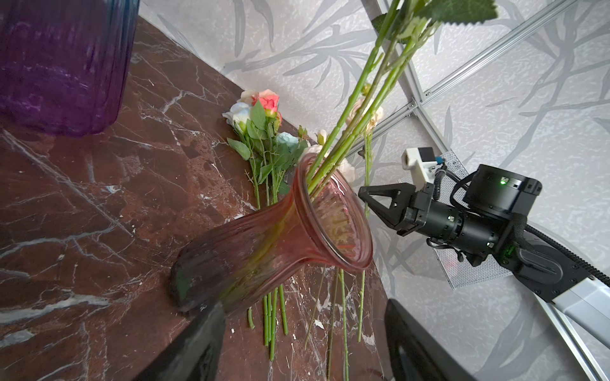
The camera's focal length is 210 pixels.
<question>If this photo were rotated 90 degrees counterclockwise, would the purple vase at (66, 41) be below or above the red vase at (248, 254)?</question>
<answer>below</answer>
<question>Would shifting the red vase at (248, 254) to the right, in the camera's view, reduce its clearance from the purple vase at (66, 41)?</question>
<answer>no</answer>
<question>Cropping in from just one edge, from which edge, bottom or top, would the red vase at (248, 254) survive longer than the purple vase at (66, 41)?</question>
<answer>top</answer>
